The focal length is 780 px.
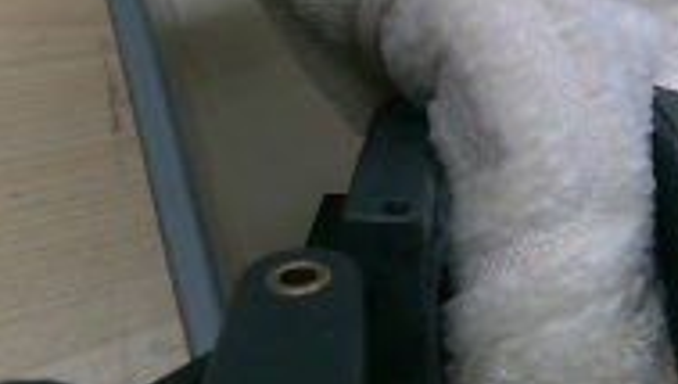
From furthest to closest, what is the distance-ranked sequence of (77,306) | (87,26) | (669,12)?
(87,26) → (77,306) → (669,12)

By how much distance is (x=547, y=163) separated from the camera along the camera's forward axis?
78 mm

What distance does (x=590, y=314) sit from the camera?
79 mm

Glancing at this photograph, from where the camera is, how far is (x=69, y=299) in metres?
0.195

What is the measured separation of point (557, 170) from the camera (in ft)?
0.257

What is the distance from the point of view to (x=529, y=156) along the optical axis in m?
0.079

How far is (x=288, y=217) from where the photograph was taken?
7.89 inches

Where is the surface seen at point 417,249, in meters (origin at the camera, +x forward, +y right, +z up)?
(0.076, 0.008, -0.005)

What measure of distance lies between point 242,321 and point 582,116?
0.040 m

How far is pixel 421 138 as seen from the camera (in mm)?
91

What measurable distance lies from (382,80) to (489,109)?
0.023m

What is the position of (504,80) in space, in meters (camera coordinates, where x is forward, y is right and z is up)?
(0.079, 0.017, 0.011)

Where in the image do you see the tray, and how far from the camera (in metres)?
(123, 37), 0.101 metres

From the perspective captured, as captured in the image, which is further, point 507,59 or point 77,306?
point 77,306

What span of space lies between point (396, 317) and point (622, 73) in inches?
1.46

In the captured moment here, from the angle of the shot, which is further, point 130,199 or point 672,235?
point 130,199

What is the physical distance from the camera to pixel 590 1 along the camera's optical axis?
0.082 meters
